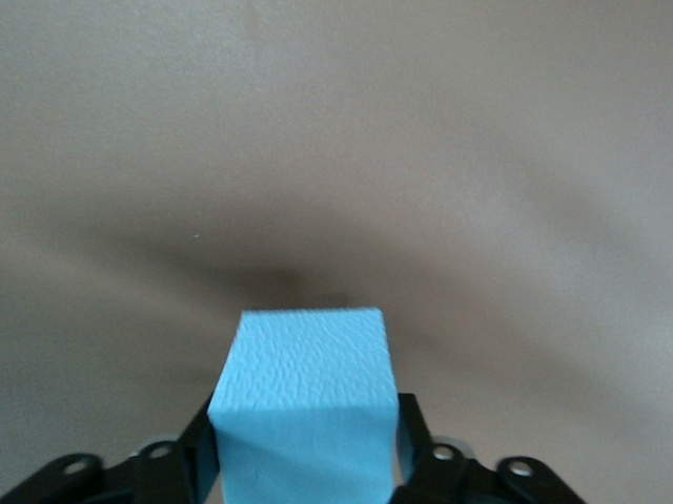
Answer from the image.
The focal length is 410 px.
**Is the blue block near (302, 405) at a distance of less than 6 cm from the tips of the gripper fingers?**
Yes.

